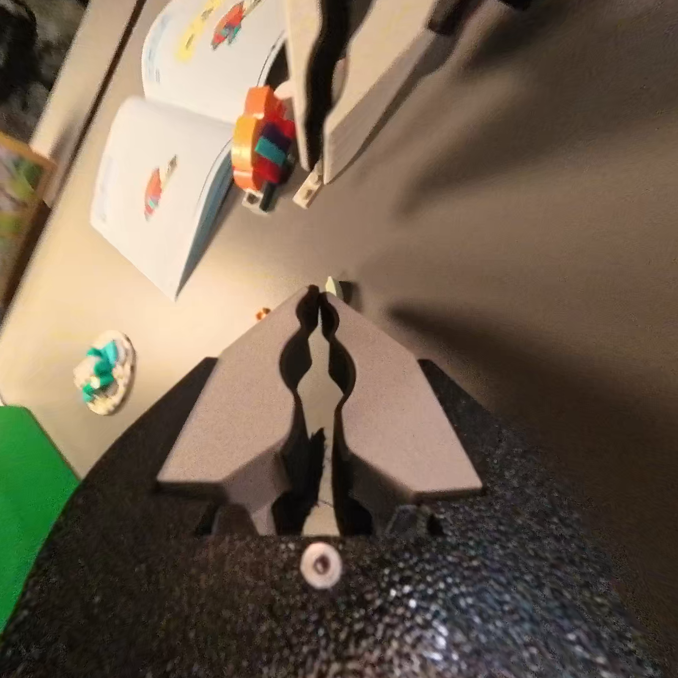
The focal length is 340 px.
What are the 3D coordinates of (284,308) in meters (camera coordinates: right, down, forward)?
(-0.020, -0.011, 0.117)

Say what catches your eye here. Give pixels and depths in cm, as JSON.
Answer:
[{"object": "plate", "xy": [308, 192], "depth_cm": 14.8}]

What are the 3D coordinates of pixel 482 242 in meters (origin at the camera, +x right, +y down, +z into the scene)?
(0.057, -0.040, 0.140)

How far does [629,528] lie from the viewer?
109 mm

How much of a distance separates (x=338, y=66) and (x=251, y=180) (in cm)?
7.2

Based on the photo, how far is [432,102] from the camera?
0.158 meters

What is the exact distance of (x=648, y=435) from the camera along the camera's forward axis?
110mm

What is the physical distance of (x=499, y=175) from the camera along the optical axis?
0.460ft

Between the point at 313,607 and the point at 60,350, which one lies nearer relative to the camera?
the point at 313,607

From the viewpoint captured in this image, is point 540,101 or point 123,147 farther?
point 123,147

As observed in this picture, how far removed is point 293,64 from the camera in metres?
0.120

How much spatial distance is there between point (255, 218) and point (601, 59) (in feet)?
0.555

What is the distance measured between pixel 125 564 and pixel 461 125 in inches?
7.25

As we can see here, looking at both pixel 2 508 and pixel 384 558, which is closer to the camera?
pixel 384 558

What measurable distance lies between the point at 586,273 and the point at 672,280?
0.069 ft

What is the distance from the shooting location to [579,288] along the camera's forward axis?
123 mm

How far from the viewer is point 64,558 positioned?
0.171 ft

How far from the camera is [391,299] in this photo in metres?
0.155
